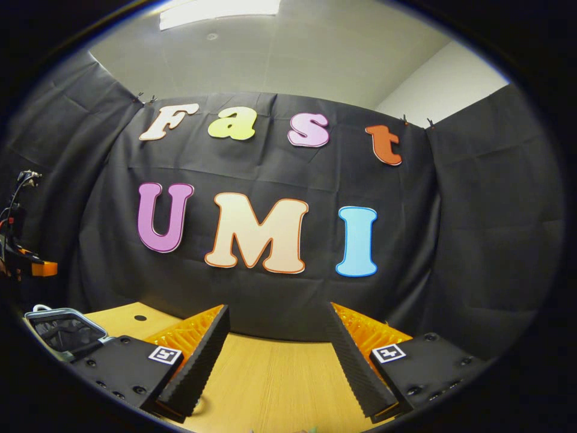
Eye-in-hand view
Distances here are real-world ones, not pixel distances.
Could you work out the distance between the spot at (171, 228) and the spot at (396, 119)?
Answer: 138.4 centimetres
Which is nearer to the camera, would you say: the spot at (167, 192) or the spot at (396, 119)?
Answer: the spot at (167, 192)
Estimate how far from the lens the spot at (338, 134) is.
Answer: 84.0 centimetres
